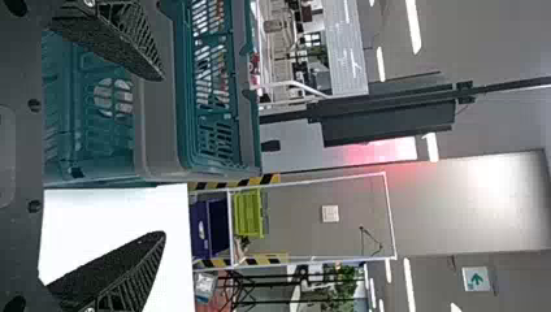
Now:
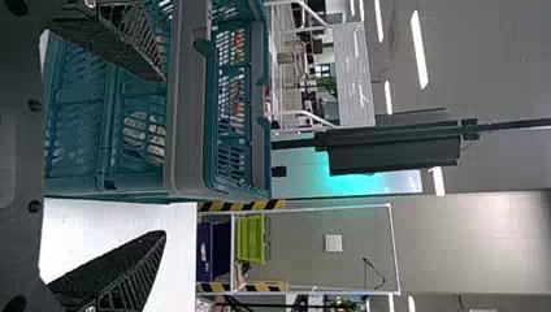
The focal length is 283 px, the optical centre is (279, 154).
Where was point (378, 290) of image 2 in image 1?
[375, 256]
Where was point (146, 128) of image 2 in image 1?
[111, 106]
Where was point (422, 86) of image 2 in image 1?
[416, 50]
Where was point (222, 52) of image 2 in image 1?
[200, 19]
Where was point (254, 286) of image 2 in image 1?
[254, 259]
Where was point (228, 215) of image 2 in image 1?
[223, 192]
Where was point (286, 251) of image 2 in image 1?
[284, 224]
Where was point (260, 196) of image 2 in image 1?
[250, 174]
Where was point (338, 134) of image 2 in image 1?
[331, 104]
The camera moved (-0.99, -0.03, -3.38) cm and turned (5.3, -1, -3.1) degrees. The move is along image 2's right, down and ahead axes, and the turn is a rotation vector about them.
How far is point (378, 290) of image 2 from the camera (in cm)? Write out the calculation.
Match in image 1: (375, 256)
Lens distortion: small
Without the rotation = (375, 256) rotated by (-5.3, 1, 3.1) degrees = (378, 293)
Parallax in y = 293 - 290 = 3 px, too small to triangulate
Depth: about 188.9 cm
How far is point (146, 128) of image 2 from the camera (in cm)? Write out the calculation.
Match in image 1: (111, 106)
Lens distortion: small
Without the rotation = (111, 106) rotated by (-5.3, 1, 3.1) degrees = (122, 124)
Parallax in x = 122 - 146 = -24 px
Pixels from centre = 122 - 279 = -157 px
Depth = (focal length * move right - pixels from centre * move ahead) / parallax = (283 * (-0.99) - (-157) * (-3.38)) / (-24) = (-280.17 - 530.66) / (-24) = -810.83 / (-24) = 33.8 cm
